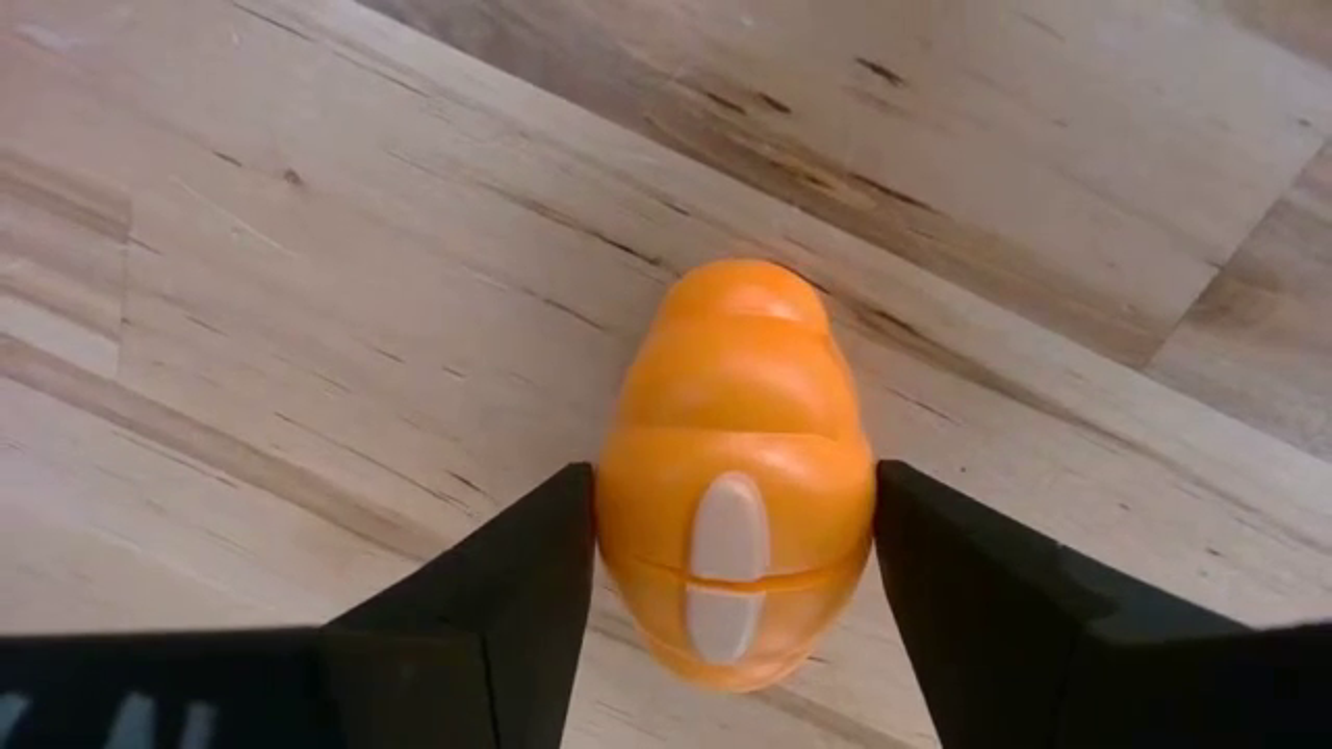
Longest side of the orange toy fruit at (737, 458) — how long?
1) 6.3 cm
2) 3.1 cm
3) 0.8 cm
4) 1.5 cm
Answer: 1)
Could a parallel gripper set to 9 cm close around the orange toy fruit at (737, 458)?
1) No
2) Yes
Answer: 2)
